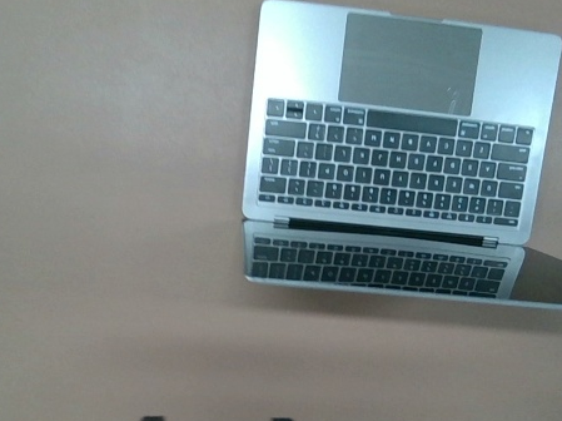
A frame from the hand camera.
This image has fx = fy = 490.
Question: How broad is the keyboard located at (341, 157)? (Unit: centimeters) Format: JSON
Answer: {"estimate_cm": 10.0}

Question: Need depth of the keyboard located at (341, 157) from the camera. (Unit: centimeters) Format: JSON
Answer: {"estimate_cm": 48.3}

